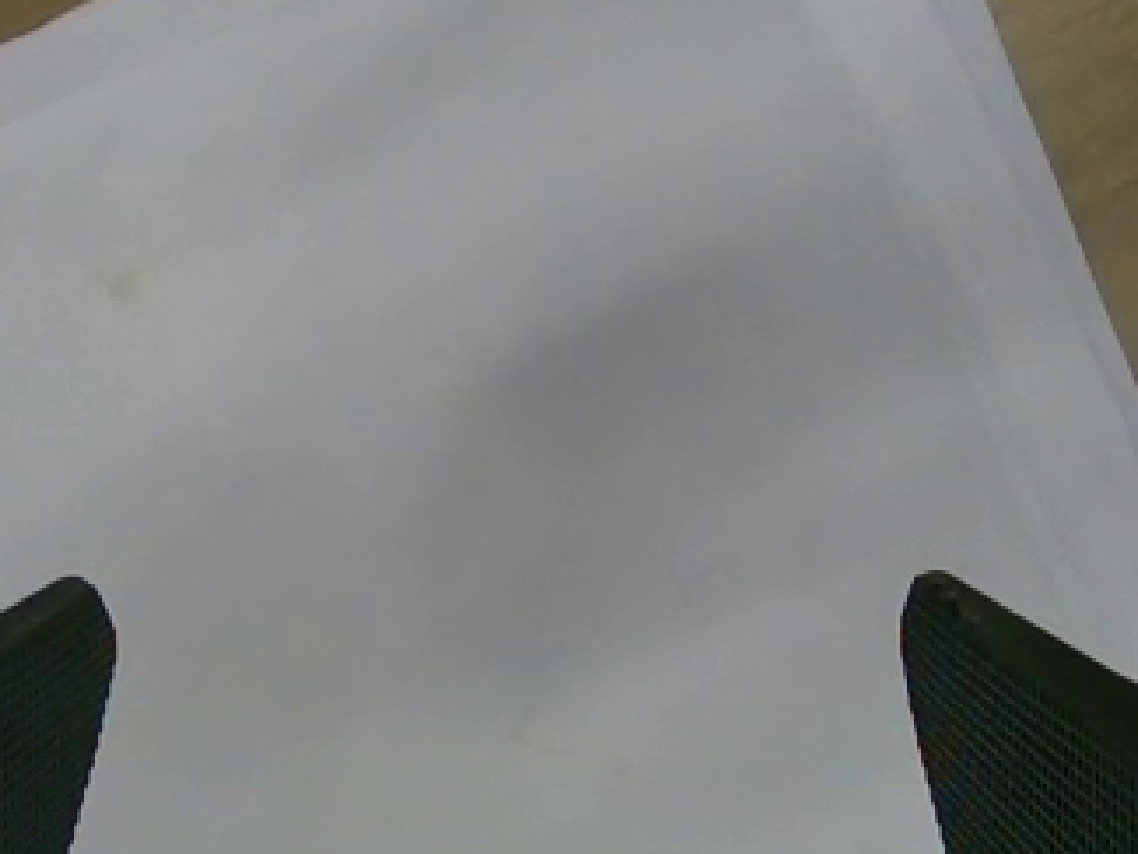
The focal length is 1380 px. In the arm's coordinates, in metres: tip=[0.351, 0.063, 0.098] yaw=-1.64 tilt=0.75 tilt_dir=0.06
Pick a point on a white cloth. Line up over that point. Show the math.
White cloth: at (509, 292)
Going straight down, the gripper lands at: (573, 482)
Error right in the picture ≈ -0.010 m
Error up in the picture ≈ 0.032 m
Picture right, in the arm's axes = (cos(yaw), sin(yaw)) = (cos(-1.64), sin(-1.64)) = (-0.069, -0.998)
Picture up, in the arm's axes = (-sin(yaw), cos(yaw)) = (0.998, -0.069)
Move = error right × picture right + error up × picture up = -0.010 × (-0.069, -0.998) + 0.032 × (0.998, -0.069) = (0.033, 0.008) m
New position = tip + move = (0.351, 0.063) + (0.033, 0.008) = (0.384, 0.071) m
Length of the move = √(0.033² + 0.008²) = 0.034 m
Lined up before moving (within 0.02 m)? 0.034 ≥ 0.02, so no
